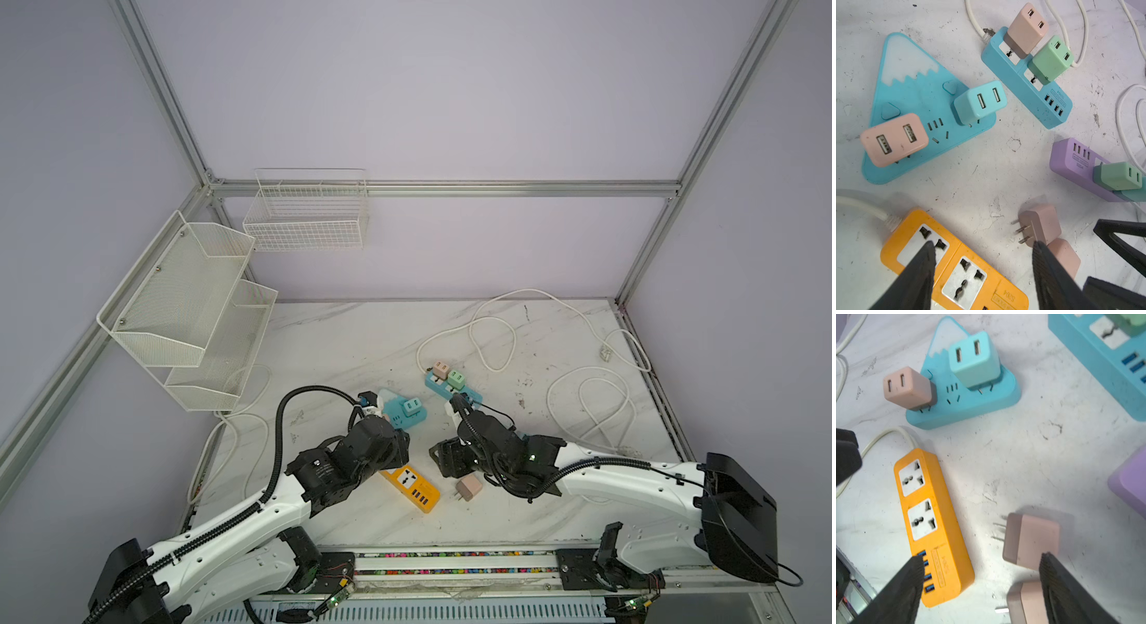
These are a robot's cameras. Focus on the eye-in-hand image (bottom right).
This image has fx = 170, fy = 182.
If I'm looking through this camera, how far away is the pink plug located at [1030, 539]? Measure in centimetres. A rough figure will do.
15

side-to-side offset of the pink plug located at [1030, 539] from fingertips
Measure in centimetres. A rough figure will do. Positive means right.
5

Is the orange socket strip located at [928, 518] inside 22 cm of the manipulator's finger tips?
Yes.

